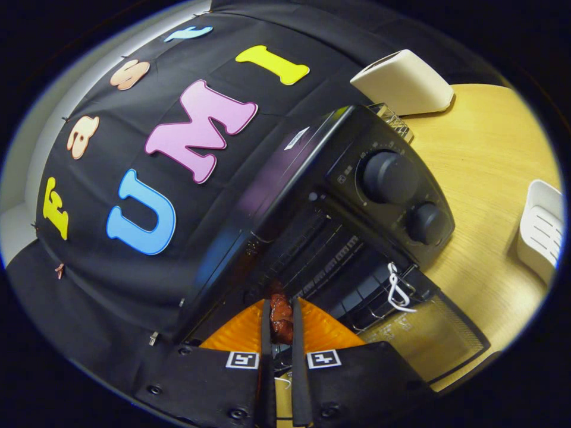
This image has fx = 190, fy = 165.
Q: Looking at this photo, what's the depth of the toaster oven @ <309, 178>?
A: ~10.1 cm
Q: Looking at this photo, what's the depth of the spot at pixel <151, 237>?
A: ~60.2 cm
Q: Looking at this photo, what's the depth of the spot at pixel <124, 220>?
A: ~55.9 cm
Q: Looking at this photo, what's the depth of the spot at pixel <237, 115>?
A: ~55.2 cm
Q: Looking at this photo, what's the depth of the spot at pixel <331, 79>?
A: ~55.0 cm
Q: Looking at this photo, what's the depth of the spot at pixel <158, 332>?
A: ~61.1 cm
